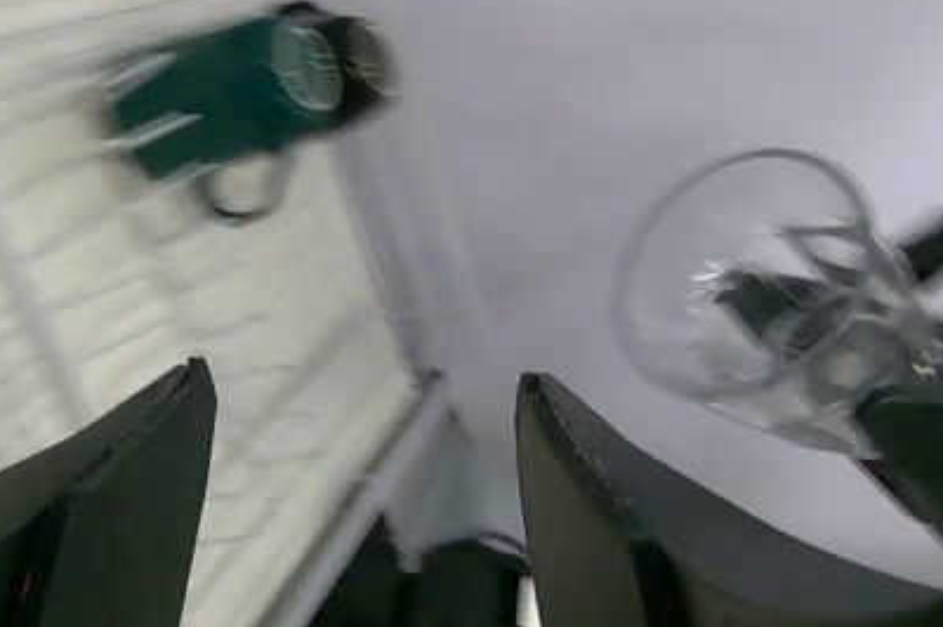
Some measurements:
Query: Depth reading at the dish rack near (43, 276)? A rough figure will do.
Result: 50 centimeters.
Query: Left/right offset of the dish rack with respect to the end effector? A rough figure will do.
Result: 19 centimeters left.
